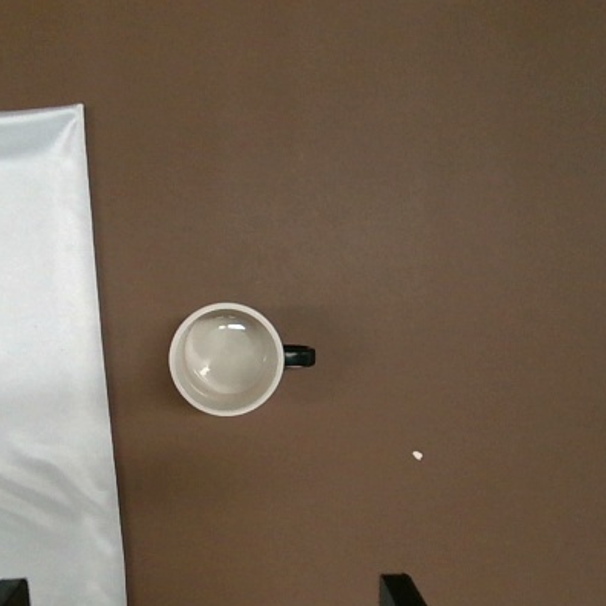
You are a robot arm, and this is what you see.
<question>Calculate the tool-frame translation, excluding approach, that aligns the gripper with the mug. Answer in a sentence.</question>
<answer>0.0 inches to the right and 1.0 inches up should do it.</answer>
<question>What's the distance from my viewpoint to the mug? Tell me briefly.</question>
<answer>22.6 inches, roughly.</answer>
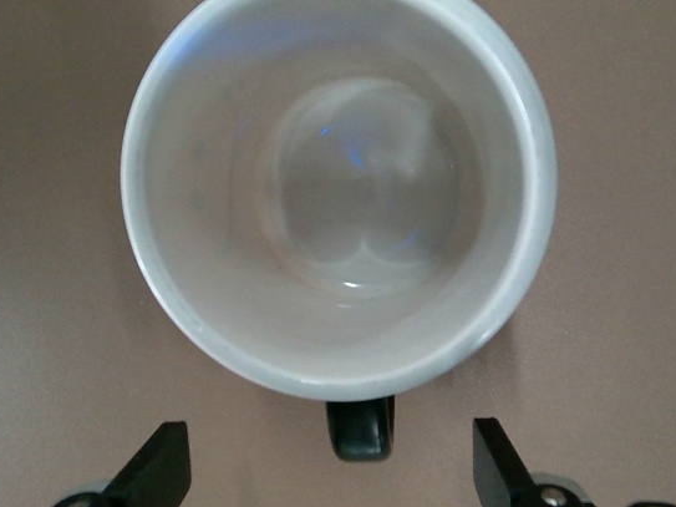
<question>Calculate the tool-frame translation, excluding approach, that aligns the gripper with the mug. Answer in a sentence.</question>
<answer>0.1 inches to the right and 3.4 inches up should do it.</answer>
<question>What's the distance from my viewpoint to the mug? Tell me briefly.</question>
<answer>7.4 inches, roughly.</answer>
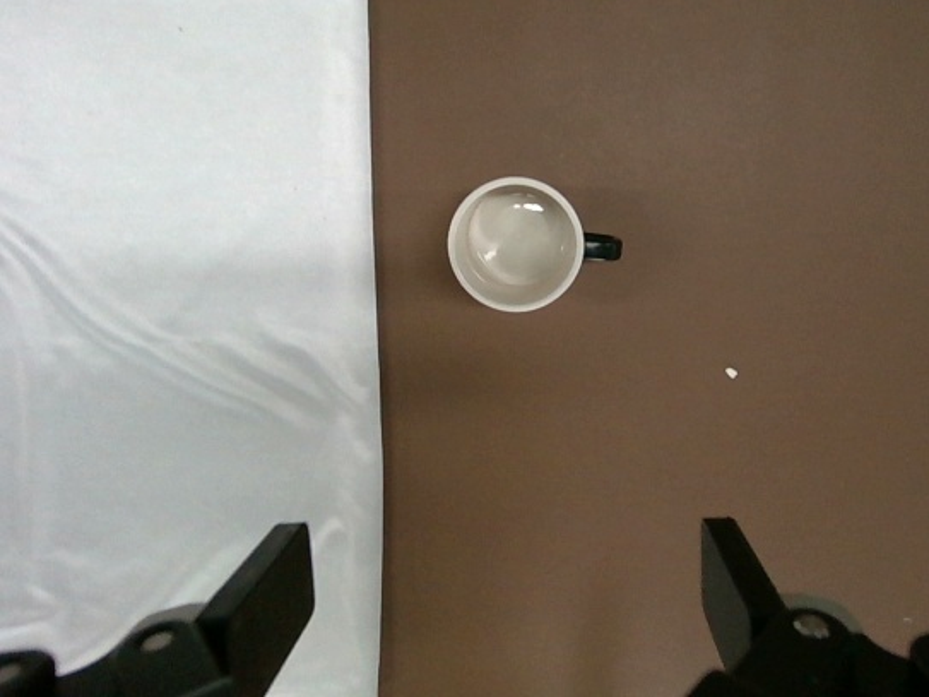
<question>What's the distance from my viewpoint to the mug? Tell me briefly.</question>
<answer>21.5 inches, roughly.</answer>
